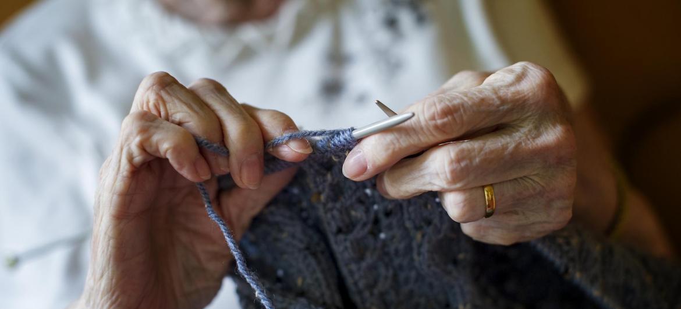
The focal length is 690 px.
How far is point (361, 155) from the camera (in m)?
0.330
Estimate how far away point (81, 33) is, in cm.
54.5
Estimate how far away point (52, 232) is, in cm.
48.0
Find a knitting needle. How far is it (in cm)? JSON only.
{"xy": [381, 125], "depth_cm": 32.0}
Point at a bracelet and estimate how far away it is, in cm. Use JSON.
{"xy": [620, 203], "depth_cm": 48.6}
